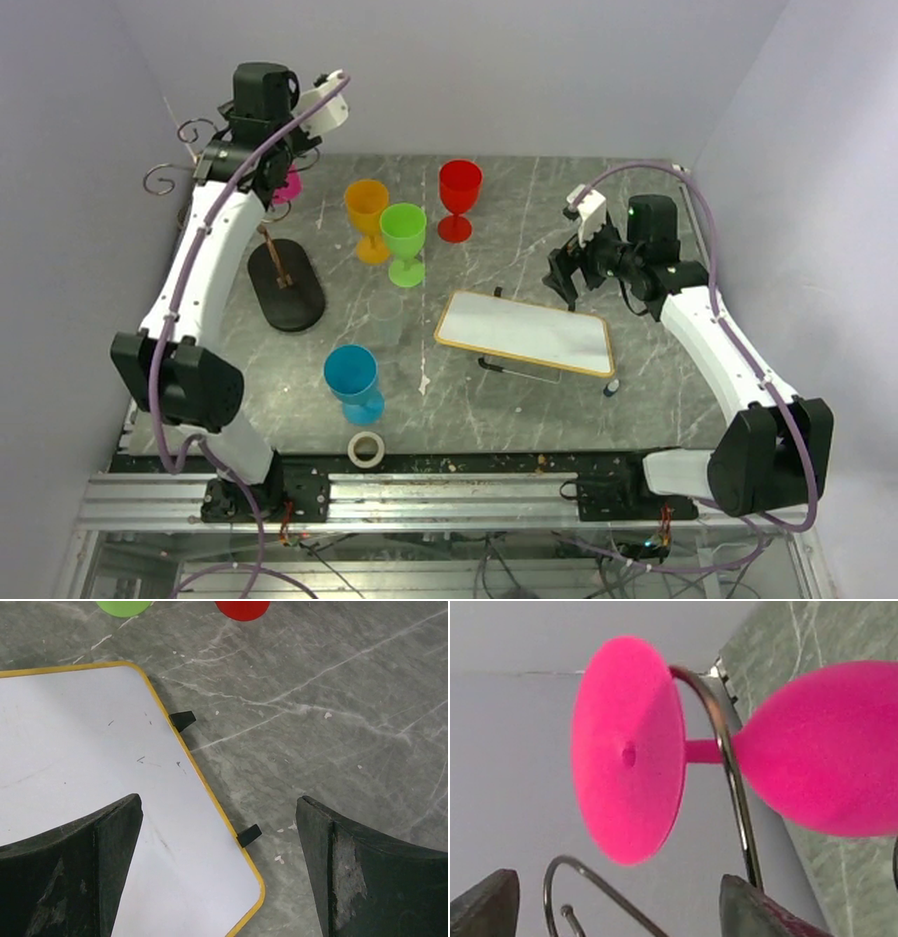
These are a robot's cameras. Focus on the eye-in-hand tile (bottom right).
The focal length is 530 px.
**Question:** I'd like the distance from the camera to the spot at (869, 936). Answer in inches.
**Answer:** 19.3 in

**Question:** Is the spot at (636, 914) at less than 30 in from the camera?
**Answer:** yes

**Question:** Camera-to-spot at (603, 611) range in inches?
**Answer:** 20.0 in

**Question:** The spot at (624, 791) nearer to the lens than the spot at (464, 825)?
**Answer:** yes

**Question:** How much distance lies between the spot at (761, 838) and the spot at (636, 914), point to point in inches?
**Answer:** 7.4 in

